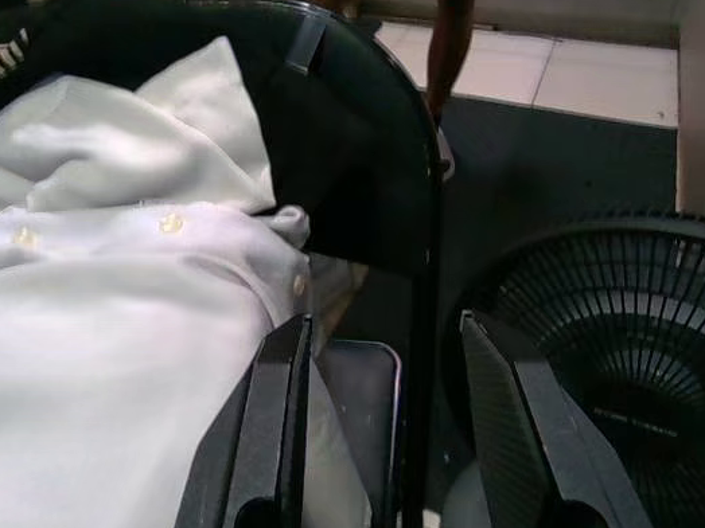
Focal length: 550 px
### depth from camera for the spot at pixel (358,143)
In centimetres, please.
31.1

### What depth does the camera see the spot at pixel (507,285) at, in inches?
18.0

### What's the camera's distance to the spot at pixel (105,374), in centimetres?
20.5

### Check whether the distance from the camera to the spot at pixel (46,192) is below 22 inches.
yes

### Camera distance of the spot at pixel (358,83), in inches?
12.6

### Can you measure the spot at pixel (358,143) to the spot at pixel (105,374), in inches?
7.1

